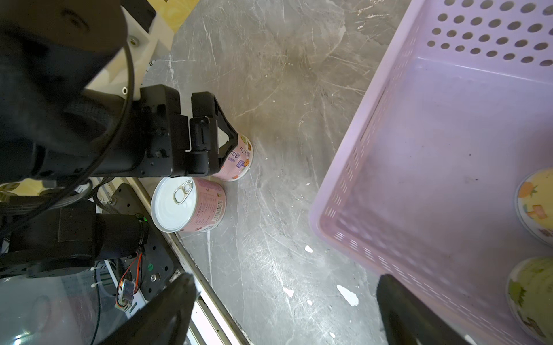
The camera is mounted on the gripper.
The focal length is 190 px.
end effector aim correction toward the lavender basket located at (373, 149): right 116 mm; up 2 mm
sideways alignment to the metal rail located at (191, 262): left 137 mm
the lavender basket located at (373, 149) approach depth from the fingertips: 172 mm
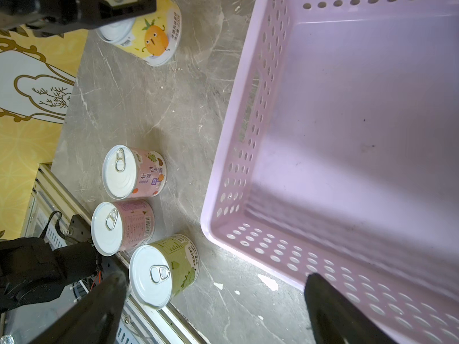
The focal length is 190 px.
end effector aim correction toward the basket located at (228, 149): right 16 mm; up 24 mm
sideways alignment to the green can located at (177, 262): left 43 mm
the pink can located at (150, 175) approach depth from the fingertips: 193 mm
